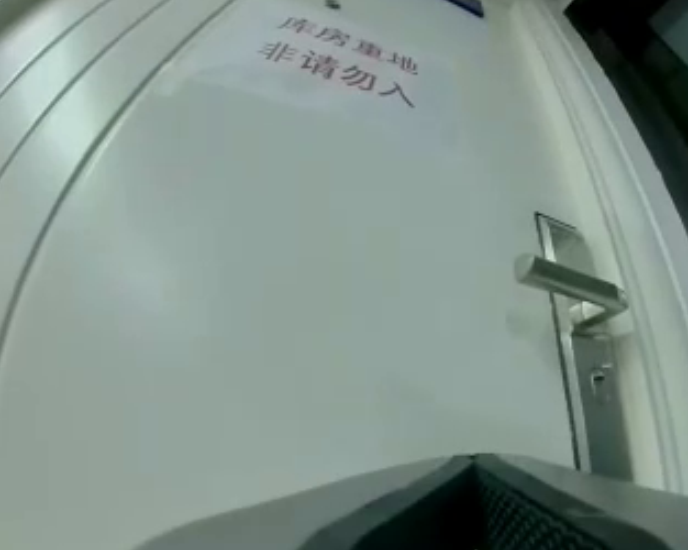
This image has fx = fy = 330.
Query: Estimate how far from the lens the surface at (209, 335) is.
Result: 212mm
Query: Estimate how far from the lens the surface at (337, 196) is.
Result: 281mm
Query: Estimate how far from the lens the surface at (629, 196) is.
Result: 332mm
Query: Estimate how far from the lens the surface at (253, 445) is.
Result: 187mm
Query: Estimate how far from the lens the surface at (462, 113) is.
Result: 386mm
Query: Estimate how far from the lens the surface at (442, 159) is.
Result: 333mm
